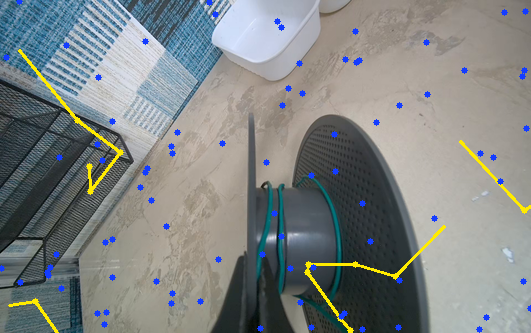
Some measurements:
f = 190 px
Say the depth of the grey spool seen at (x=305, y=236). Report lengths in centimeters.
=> Around 12.0 cm.
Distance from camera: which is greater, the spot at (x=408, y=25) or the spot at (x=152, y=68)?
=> The spot at (x=152, y=68).
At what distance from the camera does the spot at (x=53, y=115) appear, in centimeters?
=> Around 37.0 cm.
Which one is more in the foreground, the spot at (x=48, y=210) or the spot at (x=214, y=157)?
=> The spot at (x=214, y=157).
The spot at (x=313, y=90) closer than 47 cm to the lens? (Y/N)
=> Y.
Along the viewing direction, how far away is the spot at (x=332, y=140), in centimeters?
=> Around 12.9 cm.
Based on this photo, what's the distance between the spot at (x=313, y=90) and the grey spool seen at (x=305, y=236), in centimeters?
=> Around 27.4 cm.
